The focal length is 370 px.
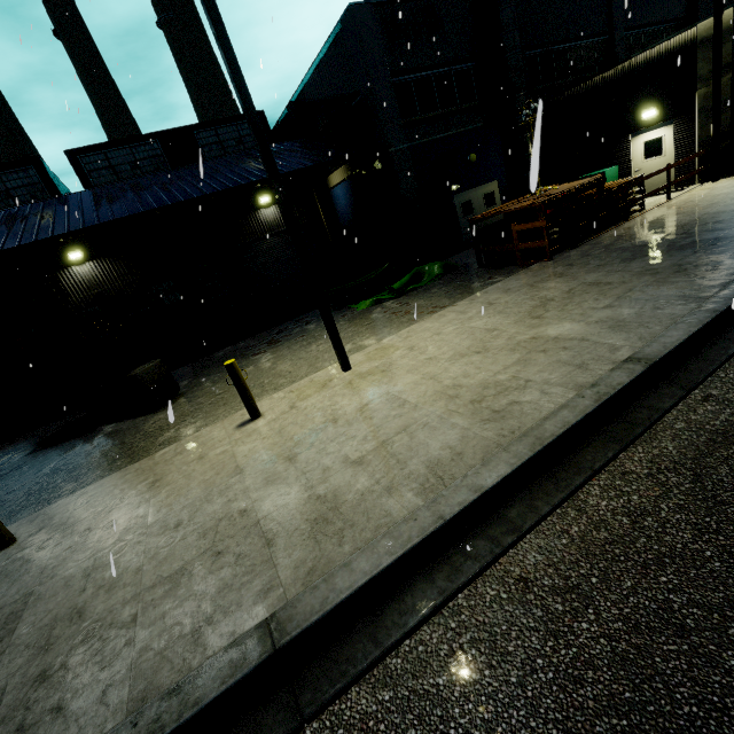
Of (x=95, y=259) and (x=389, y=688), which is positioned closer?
(x=389, y=688)

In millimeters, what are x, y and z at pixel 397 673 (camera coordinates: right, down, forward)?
(216, 2180, 2607)

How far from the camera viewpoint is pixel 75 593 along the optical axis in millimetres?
4086

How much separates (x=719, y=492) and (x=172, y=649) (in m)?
4.73

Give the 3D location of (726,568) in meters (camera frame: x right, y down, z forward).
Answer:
(2.50, 1.40, 2.55)

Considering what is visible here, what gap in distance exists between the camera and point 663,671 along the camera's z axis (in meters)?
2.18

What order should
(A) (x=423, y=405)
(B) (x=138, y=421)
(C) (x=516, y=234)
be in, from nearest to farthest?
(A) (x=423, y=405)
(B) (x=138, y=421)
(C) (x=516, y=234)

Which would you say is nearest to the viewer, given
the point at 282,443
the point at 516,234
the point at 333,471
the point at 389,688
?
the point at 389,688

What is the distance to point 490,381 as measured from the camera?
5391mm

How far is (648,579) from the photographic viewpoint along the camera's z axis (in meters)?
2.64

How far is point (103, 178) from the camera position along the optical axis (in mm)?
19609

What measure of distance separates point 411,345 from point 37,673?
6.80m

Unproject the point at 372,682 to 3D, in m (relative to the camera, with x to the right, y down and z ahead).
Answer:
(0.04, 2.24, 2.61)

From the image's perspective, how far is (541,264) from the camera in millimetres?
10469

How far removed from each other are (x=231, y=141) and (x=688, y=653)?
88.4ft

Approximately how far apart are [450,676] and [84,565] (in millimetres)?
4507

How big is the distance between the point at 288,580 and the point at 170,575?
58.8 inches

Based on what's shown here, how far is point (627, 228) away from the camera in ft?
36.1

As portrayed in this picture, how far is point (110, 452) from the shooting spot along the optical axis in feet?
27.1

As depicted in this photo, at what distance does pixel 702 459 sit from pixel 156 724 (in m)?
4.90

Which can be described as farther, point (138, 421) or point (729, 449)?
point (138, 421)

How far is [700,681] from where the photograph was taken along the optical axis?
6.85ft

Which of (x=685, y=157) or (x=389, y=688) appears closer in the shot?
(x=389, y=688)
